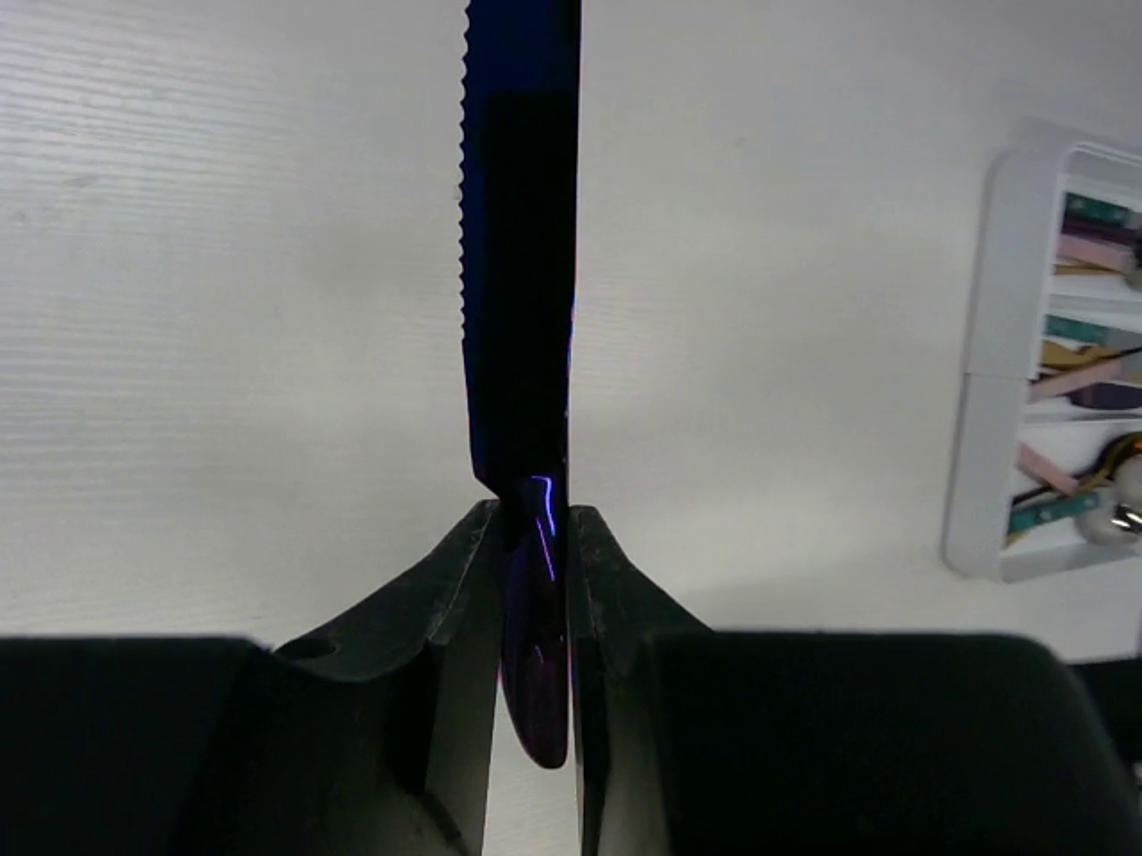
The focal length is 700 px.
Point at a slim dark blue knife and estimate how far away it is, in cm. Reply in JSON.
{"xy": [521, 79], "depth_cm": 10.0}
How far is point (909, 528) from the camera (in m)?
0.437
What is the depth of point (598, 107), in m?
0.297
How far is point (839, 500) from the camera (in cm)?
40.4
